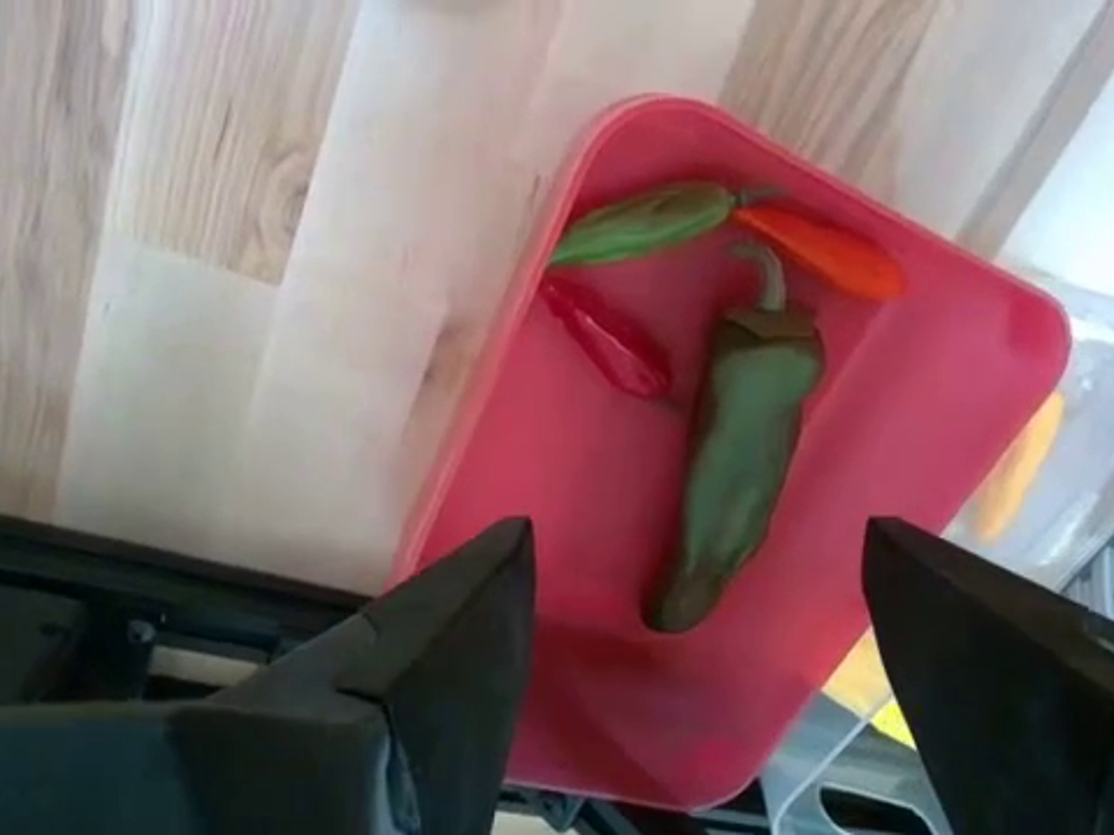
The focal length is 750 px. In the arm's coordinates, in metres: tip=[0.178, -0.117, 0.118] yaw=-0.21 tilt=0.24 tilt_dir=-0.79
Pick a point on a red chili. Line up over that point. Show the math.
Red chili: at (606, 344)
Where the gripper would land: (583, 302)
Offset right in the picture ~ 0.006 m
Offset up in the picture ~ -0.012 m
Picture right, in the arm's axes = (cos(yaw), sin(yaw)) = (cos(-0.21), sin(-0.21)) = (0.978, -0.208)
Picture up, in the arm's axes = (-sin(yaw), cos(yaw)) = (0.208, 0.978)
Move = offset right * picture right + offset up * picture up = 0.006 * (0.978, -0.208) + (-0.012) * (0.208, 0.978) = (0.003, -0.013) m
Goal = tip + move = (0.178, -0.117) + (0.003, -0.013) = (0.181, -0.130) m
Distance to move = sqrt(0.003**2 + (-0.013)**2) = 0.013 m
Lined up before moving (within 0.02 m)? 0.013 < 0.02, so yes
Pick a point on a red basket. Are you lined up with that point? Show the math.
Red basket: at (555, 485)
Where the gripper would land: (583, 302)
Offset right in the picture ~ -0.011 m
Offset up in the picture ~ -0.065 m
Picture right, in the arm's axes = (cos(yaw), sin(yaw)) = (cos(-0.21), sin(-0.21)) = (0.978, -0.208)
Picture up, in the arm's axes = (-sin(yaw), cos(yaw)) = (0.208, 0.978)
Move = offset right * picture right + offset up * picture up = -0.011 * (0.978, -0.208) + (-0.065) * (0.208, 0.978) = (-0.024, -0.061) m
Goal = tip + move = (0.178, -0.117) + (-0.024, -0.061) = (0.154, -0.178) m
Distance to move = sqrt((-0.024)**2 + (-0.061)**2) = 0.066 m
Lined up (within 0.02 m)? 0.066 >= 0.02, so no
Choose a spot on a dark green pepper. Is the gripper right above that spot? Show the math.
Dark green pepper: at (729, 465)
Where the gripper would land: (583, 302)
Offset right in the picture ~ 0.037 m
Offset up in the picture ~ -0.042 m
Picture right, in the arm's axes = (cos(yaw), sin(yaw)) = (cos(-0.21), sin(-0.21)) = (0.978, -0.208)
Picture up, in the arm's axes = (-sin(yaw), cos(yaw)) = (0.208, 0.978)
Move = offset right * picture right + offset up * picture up = 0.037 * (0.978, -0.208) + (-0.042) * (0.208, 0.978) = (0.027, -0.049) m
Goal = tip + move = (0.178, -0.117) + (0.027, -0.049) = (0.205, -0.166) m
Distance to move = sqrt(0.027**2 + (-0.049)**2) = 0.056 m
Lined up (within 0.02 m)? 0.056 >= 0.02, so no
